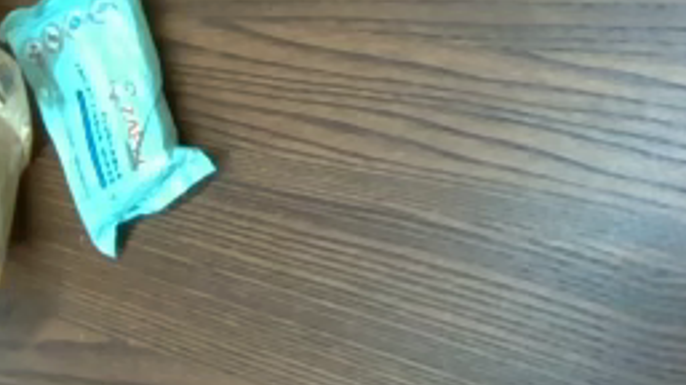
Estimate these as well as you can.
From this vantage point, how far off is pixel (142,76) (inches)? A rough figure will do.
Somewhere near 15 inches.
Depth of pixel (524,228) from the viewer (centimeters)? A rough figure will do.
Maybe 34 centimeters.
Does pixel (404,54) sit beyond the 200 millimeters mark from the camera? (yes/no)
yes
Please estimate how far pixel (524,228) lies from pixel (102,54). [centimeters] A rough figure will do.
About 20 centimeters, straight-line.
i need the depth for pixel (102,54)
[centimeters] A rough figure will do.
Somewhere near 39 centimeters.
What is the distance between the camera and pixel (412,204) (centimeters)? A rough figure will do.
That's 36 centimeters.
